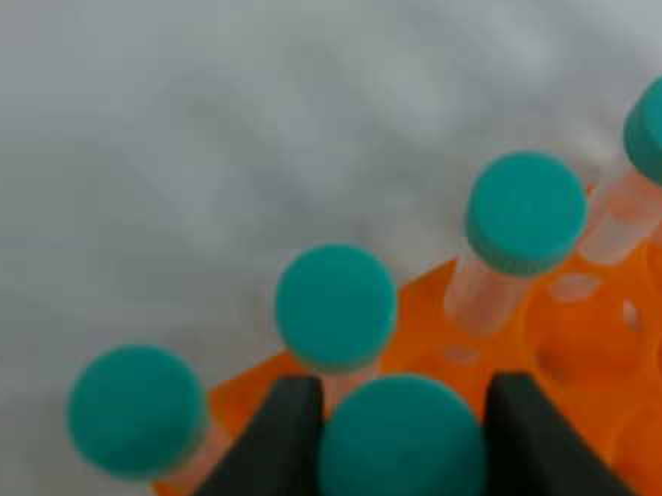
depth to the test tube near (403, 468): 10.9cm
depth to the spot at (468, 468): 10.8cm
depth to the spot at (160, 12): 28.8cm
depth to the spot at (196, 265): 25.8cm
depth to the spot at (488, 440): 11.3cm
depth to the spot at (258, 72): 28.0cm
